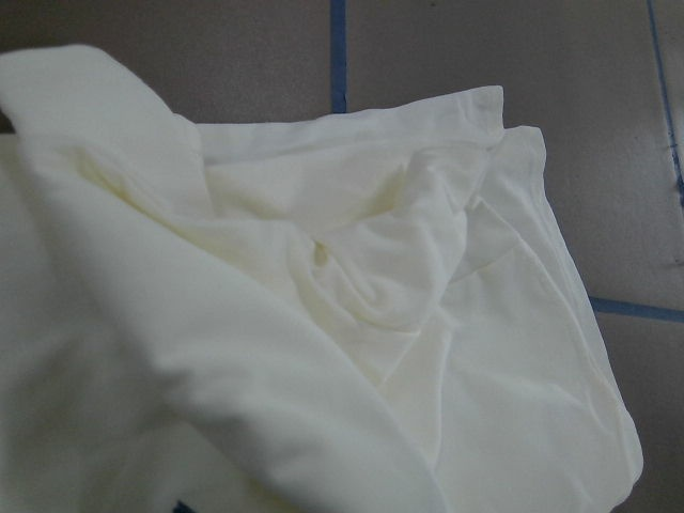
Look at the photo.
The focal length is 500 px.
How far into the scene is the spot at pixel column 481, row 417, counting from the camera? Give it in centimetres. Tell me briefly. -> 25.5 cm, roughly.
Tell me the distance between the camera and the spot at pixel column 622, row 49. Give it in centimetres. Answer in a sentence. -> The camera is 47.1 cm from the spot at pixel column 622, row 49.
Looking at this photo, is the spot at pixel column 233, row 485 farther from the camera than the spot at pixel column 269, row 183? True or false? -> false
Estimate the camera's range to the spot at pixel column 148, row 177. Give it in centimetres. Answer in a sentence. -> I'd estimate 16.2 cm.
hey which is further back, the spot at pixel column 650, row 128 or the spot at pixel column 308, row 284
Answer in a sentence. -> The spot at pixel column 650, row 128 lies farther out.
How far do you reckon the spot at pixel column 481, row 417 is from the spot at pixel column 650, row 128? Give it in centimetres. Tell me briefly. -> Looks like 36.7 cm.
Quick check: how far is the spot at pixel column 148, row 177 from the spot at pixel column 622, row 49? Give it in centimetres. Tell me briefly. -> ~48.4 cm
